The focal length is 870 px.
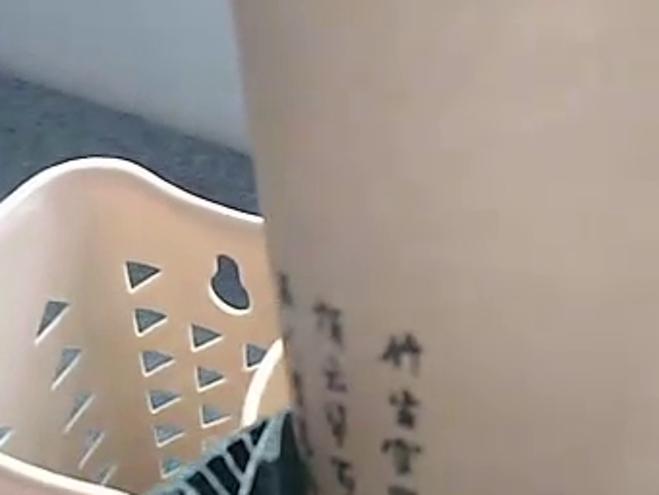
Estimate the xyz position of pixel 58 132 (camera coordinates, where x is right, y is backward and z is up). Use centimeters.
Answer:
(-15.1, -49.9, 6.4)

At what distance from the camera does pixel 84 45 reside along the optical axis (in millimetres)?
510

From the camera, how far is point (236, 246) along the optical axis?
0.200 m

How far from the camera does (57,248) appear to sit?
204 millimetres

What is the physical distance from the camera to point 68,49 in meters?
0.517

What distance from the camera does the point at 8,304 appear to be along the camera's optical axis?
0.195 metres

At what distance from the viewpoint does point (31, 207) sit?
0.194 meters

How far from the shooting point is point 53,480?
5.57 inches

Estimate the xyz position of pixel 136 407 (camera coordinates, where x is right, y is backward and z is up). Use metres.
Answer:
(-0.054, -0.244, -0.044)

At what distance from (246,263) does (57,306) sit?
1.86 inches

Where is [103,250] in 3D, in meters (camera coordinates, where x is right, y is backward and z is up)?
(-0.054, -0.211, -0.001)

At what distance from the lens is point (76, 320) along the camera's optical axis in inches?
8.52

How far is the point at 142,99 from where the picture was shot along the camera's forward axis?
1.671ft
